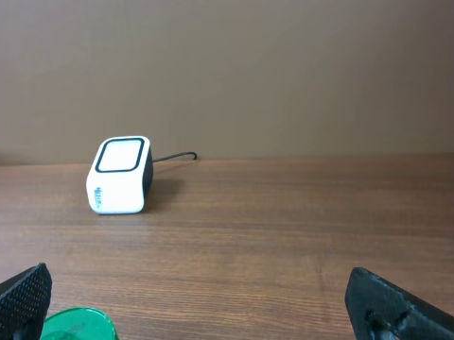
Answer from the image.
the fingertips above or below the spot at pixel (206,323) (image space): above
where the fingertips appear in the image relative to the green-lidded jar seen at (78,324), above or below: above
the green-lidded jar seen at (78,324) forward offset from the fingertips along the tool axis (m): 0.073
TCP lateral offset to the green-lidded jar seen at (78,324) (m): left by 0.082
